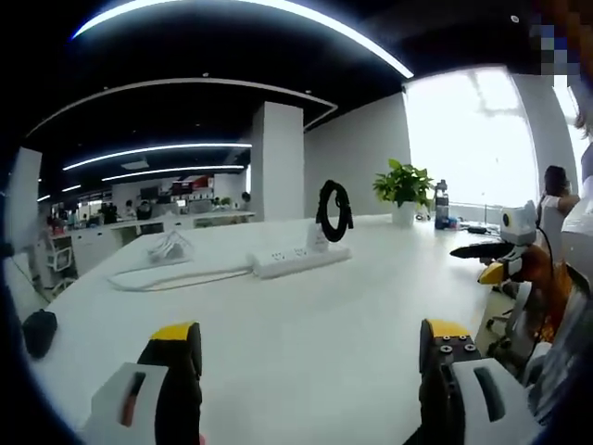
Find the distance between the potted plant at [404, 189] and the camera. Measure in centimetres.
About 91.5 centimetres from the camera.
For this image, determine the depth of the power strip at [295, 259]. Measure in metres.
The depth is 0.341 metres.
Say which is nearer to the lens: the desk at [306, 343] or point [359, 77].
The desk at [306, 343] is nearer the lens.
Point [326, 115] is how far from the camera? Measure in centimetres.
Close to 320.1 centimetres.
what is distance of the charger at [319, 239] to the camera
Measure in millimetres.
I'd estimate 369 millimetres.
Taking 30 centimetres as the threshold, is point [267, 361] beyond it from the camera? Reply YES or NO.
NO
